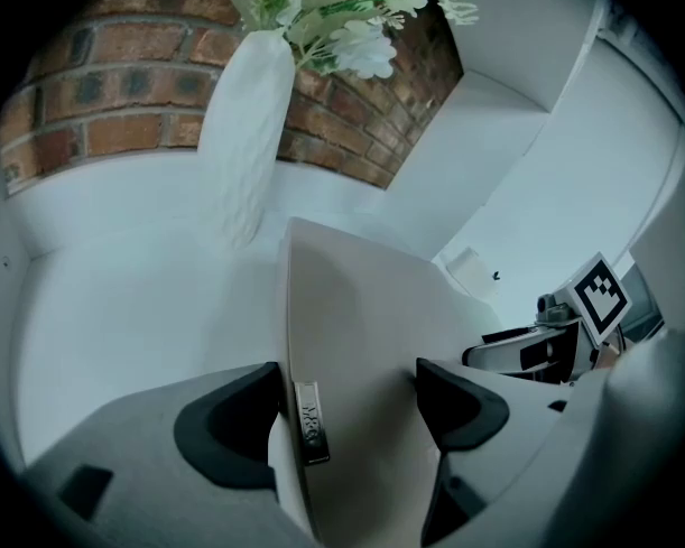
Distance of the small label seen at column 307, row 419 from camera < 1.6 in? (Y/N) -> N
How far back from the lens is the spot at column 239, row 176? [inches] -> ~4.8 in
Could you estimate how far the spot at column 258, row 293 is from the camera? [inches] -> ~6.6 in
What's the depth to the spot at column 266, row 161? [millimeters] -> ~130 mm
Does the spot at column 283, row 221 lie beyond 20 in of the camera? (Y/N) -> N
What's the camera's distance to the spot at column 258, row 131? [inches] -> ~4.0 in
